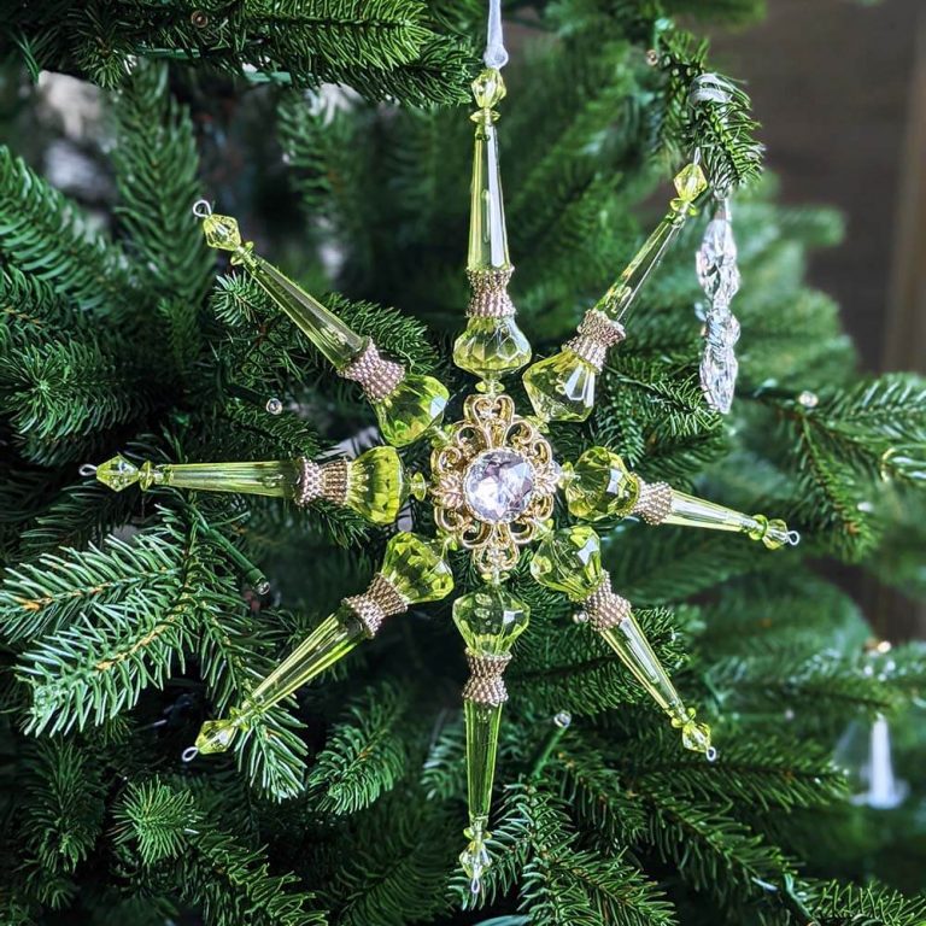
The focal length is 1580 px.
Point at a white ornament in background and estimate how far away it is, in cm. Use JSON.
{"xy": [719, 309], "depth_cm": 40.9}
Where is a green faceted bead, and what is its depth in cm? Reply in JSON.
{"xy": [601, 486], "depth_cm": 39.1}
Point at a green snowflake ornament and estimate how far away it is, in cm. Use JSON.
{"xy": [470, 479], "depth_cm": 38.5}
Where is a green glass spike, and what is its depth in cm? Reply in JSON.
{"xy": [280, 480], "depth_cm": 38.0}
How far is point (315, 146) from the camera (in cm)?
48.7
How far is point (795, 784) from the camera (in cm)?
42.4
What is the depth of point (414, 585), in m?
0.388
